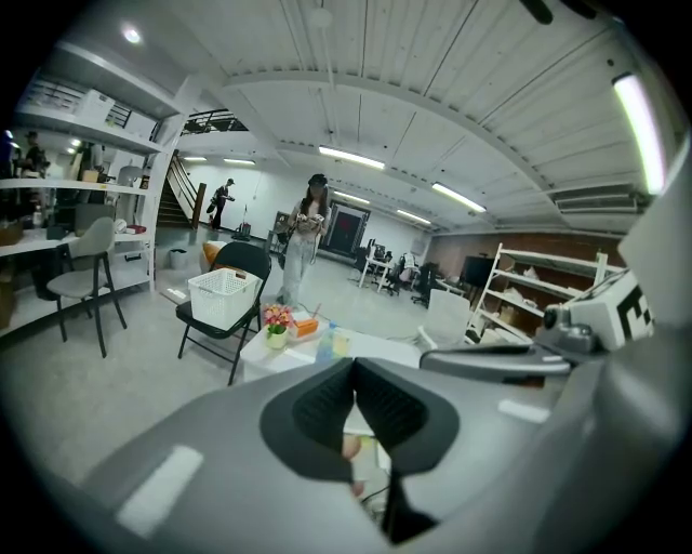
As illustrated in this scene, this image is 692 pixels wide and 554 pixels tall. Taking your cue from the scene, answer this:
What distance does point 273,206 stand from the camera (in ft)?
14.38

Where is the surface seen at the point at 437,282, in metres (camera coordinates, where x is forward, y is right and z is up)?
(4.435, 2.540, -0.184)

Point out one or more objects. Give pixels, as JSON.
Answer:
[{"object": "white ceiling", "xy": [434, 96]}]

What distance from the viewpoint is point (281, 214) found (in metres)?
4.41

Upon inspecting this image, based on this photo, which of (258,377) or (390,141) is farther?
(390,141)

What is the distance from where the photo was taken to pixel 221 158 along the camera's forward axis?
384.7 cm

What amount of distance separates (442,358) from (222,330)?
3.058 ft

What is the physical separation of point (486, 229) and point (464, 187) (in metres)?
1.78

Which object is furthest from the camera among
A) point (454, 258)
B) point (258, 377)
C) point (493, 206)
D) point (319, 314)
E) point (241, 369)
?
point (454, 258)

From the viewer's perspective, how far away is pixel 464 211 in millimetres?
3827

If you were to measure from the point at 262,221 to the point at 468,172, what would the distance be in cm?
529.5

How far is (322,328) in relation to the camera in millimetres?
988

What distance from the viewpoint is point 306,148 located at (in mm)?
3044

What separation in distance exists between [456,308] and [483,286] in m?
2.78

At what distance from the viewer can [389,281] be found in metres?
4.46

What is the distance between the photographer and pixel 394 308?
322.3 cm

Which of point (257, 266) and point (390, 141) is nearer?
point (257, 266)

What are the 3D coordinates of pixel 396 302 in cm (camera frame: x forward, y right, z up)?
(368.4, 106.5, -60.0)
